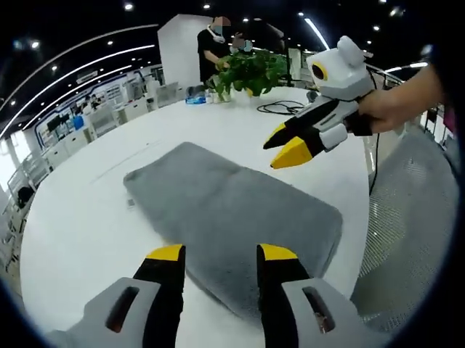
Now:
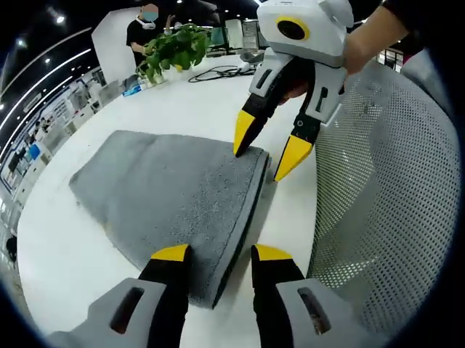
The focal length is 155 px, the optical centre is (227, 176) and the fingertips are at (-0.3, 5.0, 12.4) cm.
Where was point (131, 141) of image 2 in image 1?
[208, 161]
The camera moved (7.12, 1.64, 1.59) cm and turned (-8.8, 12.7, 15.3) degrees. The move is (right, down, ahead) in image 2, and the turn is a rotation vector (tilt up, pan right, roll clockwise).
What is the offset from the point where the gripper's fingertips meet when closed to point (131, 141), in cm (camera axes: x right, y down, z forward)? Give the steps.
In image 1: (208, 161)
Lens distortion: too large to triangulate
Depth ~ 23.8 cm
Right of the camera ~ -17.5 cm
Down from the camera ~ -6.5 cm
From the fingertips = (right, down, depth) - fingertips = (-17.5, -6.5, 23.8) - (-0.3, 5.0, 12.4) = (-17.2, -11.5, 11.4) cm
Between the fingers? no
